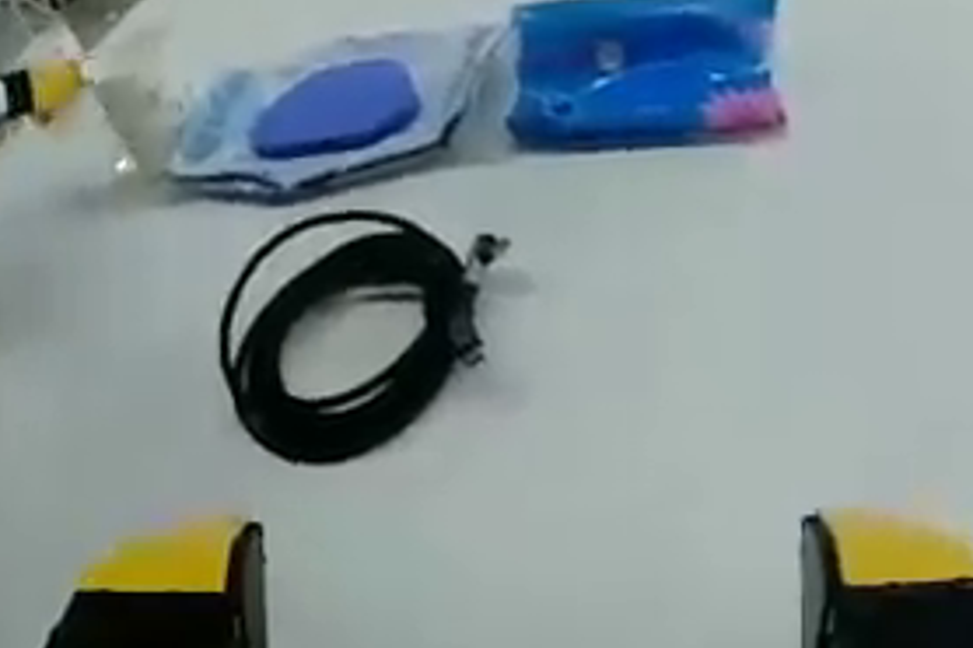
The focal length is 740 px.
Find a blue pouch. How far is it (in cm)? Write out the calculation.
Location: (666, 68)
Opposite edges: (516, 76), (768, 60)
Span in the image = sqrt((768 - 516)^2 + (76 - 60)^2) = 253 px
True span ≈ 12.0 cm
Depth = focal length * true span / span in the image = 740 * 12.0 / 253 = 35.1 cm
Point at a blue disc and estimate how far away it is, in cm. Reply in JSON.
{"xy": [362, 103], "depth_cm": 40.5}
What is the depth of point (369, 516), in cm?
23.3
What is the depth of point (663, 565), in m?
0.194
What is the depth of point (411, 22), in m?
0.494
